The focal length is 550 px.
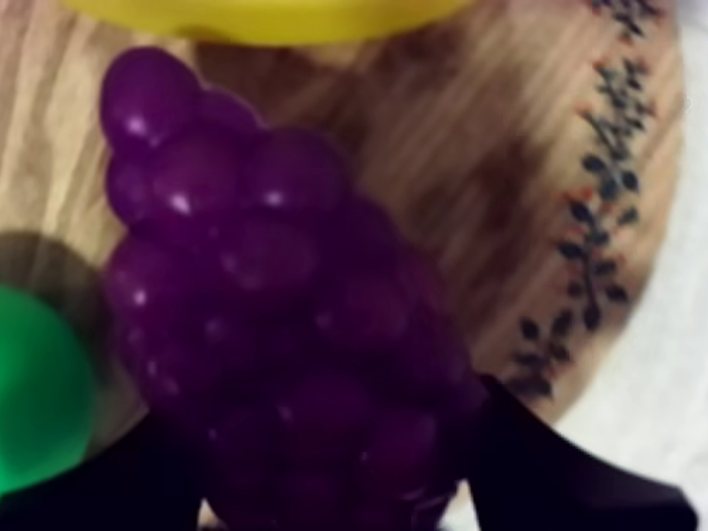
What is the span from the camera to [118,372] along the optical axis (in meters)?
0.151

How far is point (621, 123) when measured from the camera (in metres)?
0.126

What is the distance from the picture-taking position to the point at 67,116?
4.93 inches

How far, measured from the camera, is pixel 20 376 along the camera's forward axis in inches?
4.17

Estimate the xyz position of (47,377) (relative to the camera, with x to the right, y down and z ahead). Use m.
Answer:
(-0.071, 0.026, 0.112)

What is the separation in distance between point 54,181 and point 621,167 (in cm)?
15.0

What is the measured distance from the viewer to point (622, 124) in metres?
0.126

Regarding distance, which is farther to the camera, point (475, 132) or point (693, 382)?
point (693, 382)

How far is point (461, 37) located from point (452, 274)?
0.200ft

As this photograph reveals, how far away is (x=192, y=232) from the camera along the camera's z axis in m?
0.093

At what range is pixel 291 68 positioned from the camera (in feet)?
0.410

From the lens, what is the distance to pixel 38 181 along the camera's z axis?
130mm

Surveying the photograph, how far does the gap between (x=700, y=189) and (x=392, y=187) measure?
0.310ft

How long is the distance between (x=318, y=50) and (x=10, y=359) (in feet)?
0.334

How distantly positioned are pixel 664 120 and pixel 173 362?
0.429 ft

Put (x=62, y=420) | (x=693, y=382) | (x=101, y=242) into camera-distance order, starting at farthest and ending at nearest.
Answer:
1. (x=693, y=382)
2. (x=101, y=242)
3. (x=62, y=420)

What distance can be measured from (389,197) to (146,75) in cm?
6.7

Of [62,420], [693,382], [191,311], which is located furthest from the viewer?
[693,382]

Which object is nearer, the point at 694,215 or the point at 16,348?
the point at 16,348

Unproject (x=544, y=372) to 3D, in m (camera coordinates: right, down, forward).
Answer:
(0.055, 0.031, 0.150)

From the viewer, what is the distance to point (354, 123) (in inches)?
5.13

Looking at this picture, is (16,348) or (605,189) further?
(605,189)

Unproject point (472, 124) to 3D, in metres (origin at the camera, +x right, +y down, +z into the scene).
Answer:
(0.029, -0.034, 0.130)
